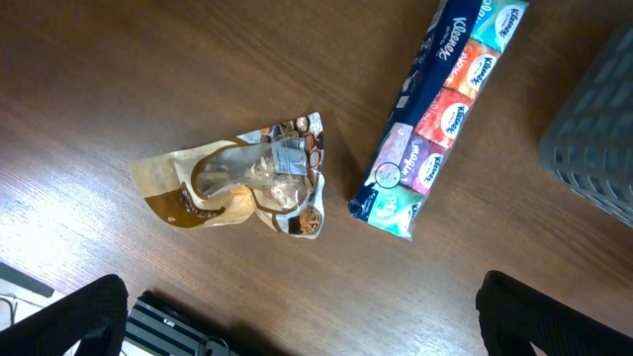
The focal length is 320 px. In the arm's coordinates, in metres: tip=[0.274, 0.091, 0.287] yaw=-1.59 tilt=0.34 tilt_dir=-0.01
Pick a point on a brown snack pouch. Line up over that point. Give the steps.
Brown snack pouch: pixel (249, 173)
Spot straight below the gripper: (317, 182)
Gap right in the image ≈ -0.075 m
Gap up in the image ≈ 0.008 m
Image right, in the arm's axes = (cos(yaw), sin(yaw)) = (cos(-1.59), sin(-1.59)) = (-0.019, -1.000)
Image up, in the arm's axes = (-sin(yaw), cos(yaw)) = (1.000, -0.019)
Move = gap right × image right + gap up × image up = -0.075 × (-0.019, -1.000) + 0.008 × (1.000, -0.019) = (0.009, 0.075) m
Target = tip + move = (0.274, 0.091) + (0.009, 0.075) = (0.283, 0.166) m
Distance to move = √(0.009² + 0.075²) = 0.076 m
Lined up before moving (within 0.02 m)? 0.076 ≥ 0.02, so no
